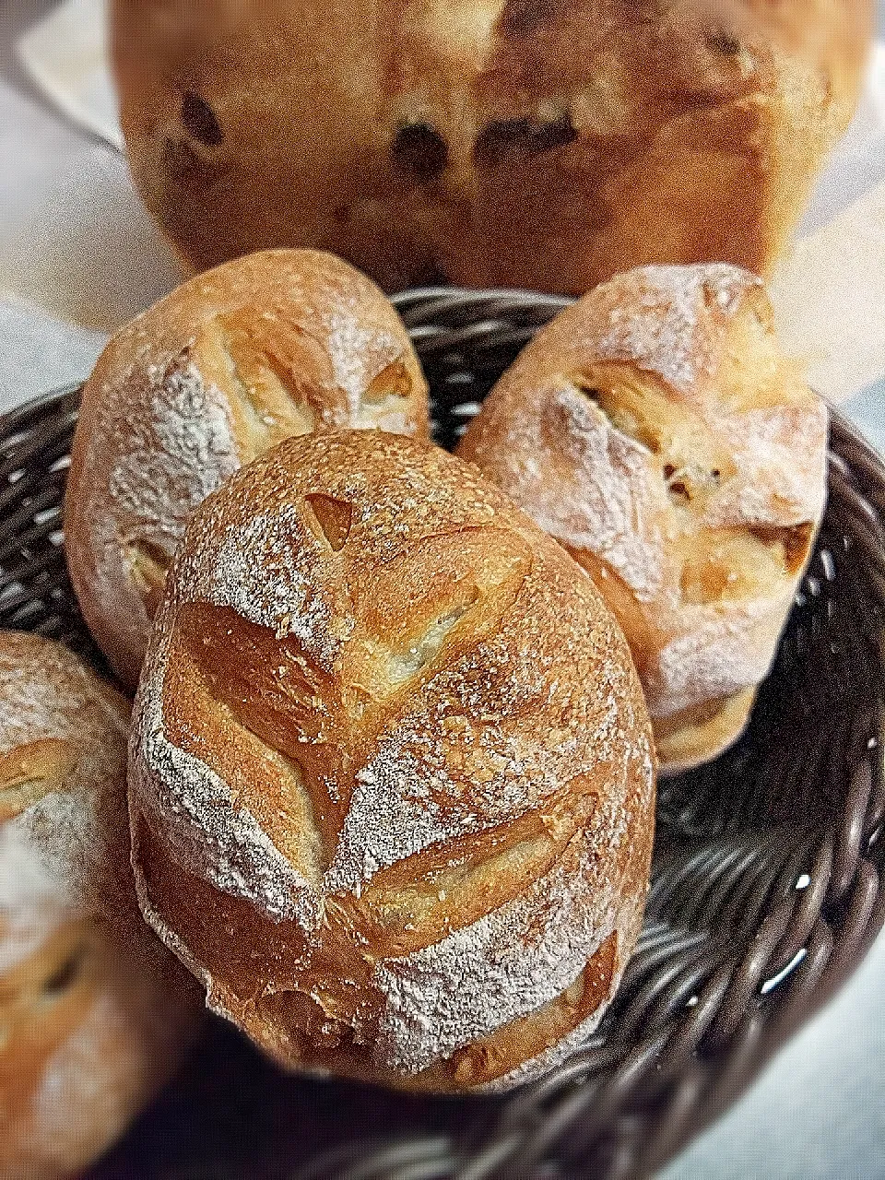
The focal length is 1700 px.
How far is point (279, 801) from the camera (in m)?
0.28
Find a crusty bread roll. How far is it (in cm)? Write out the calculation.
Pixel: (390, 771)
Opposite edges: (319, 435), (460, 1087)
Size in the image = √((460 − 319)² + (1087 − 435)²) = 667 px
Actual size ≈ 11.0 cm
Depth = focal length × actual size / size in the image = 1700 × 11.0 / 667 = 28.0 cm
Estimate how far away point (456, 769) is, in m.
0.27
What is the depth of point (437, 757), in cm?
27.3
